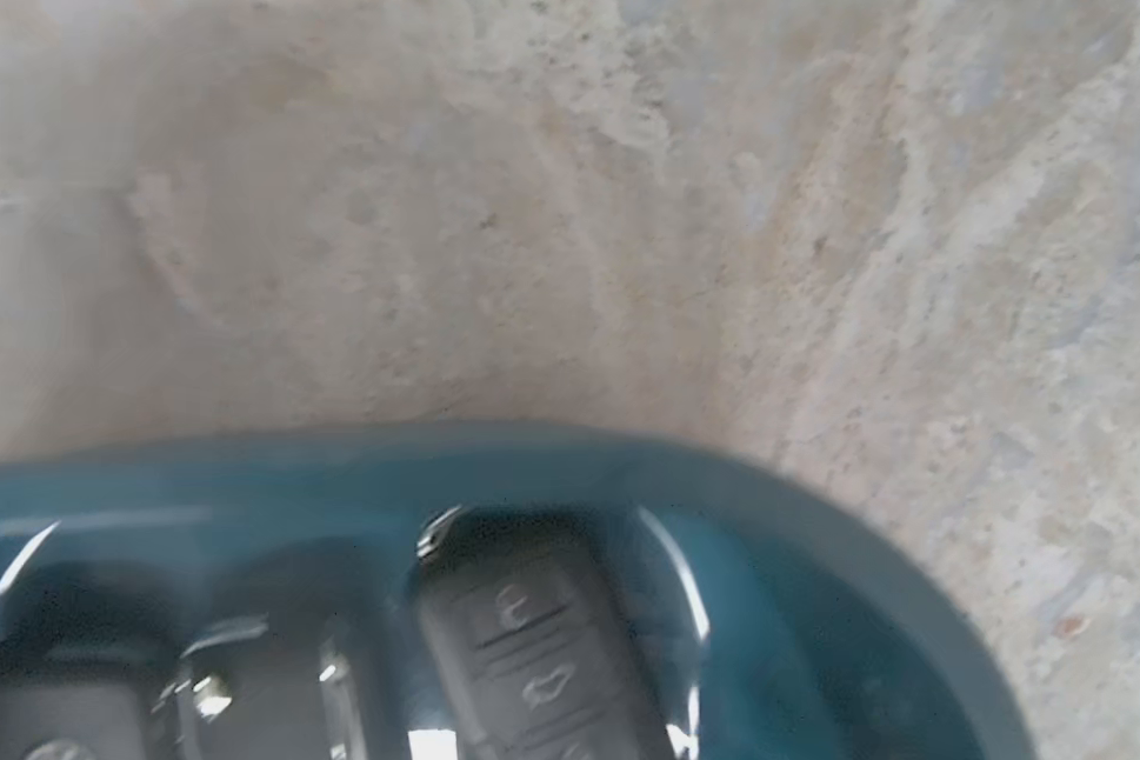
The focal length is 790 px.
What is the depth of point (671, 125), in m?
0.131
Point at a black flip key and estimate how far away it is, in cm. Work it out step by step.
Location: (525, 628)
Opposite edges: (465, 740), (640, 671)
Size in pixels = sqrt((640 - 465)^2 + (740 - 671)^2) = 188 px
Actual size: about 3.1 cm
Distance from the camera = focal length * actual size / size in pixels = 790 * 3.1 / 188 = 13.0 cm
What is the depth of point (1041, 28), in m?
0.129
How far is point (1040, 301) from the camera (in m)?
0.138
